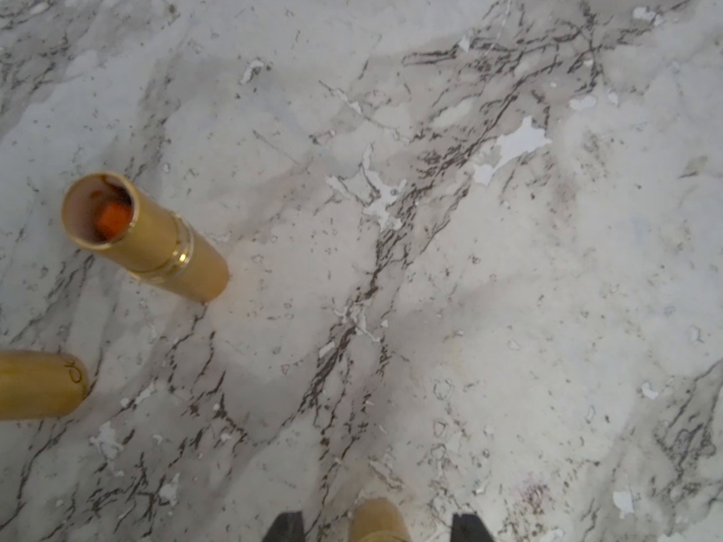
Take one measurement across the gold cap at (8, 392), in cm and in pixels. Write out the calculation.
Actual span ≈ 1.8 cm
Endpoints: (8, 350), (8, 420)
Span in the image = 420 − 350 = 70 px
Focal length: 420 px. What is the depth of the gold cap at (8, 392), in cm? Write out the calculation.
Depth = focal length × actual span / span in the image = 420 × 1.8 / 70 = 10.8 cm
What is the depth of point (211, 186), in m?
0.15
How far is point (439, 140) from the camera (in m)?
0.15
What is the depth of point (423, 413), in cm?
13.9
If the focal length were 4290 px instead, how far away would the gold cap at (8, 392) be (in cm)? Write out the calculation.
Depth = focal length × actual span / span in the image = 4290 × 1.8 / 70 = 110.3 cm
